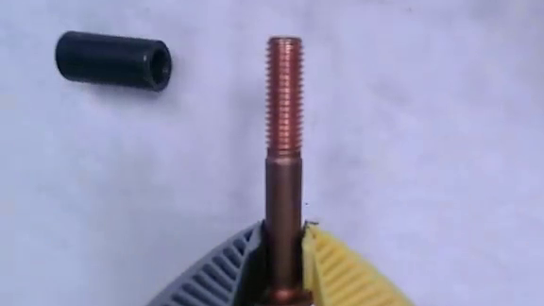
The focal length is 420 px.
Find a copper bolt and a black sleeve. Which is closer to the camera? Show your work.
Copper bolt: pixel (283, 131), depth ≈ 11.4 cm
Black sleeve: pixel (113, 60), depth ≈ 14.8 cm
Comparison: 11.4 < 14.8
Answer: copper bolt
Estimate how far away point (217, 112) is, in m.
0.163
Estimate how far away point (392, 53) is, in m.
0.147
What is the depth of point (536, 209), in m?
0.152
